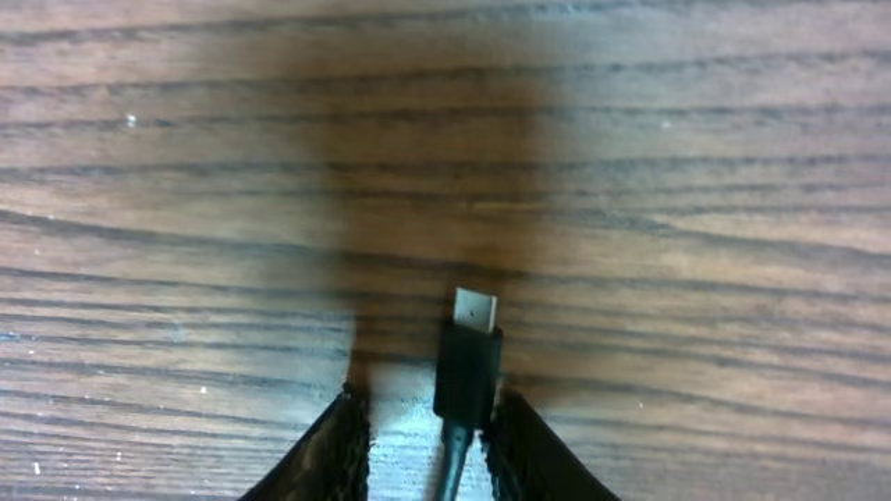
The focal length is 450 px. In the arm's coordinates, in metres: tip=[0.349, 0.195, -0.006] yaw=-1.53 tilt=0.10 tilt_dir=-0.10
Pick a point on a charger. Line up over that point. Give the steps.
Charger: at (467, 369)
Spot straight below the gripper: (440, 413)
Offset right in the image ≈ 0.005 m
Offset up in the image ≈ 0.013 m
Image right, in the arm's axes = (cos(yaw), sin(yaw)) = (cos(-1.53), sin(-1.53)) = (0.041, -0.999)
Image up, in the arm's axes = (-sin(yaw), cos(yaw)) = (0.999, 0.041)
Move = offset right · image right + offset up · image up = 0.005 · (0.041, -0.999) + 0.013 · (0.999, 0.041) = (0.013, -0.004) m
Goal = tip + move = (0.349, 0.195) + (0.013, -0.004) = (0.362, 0.191) m
Length of the move = √(0.013² + (-0.004)²) = 0.014 m
Lined up before moving (within 0.02 m)? 0.014 < 0.02, so yes
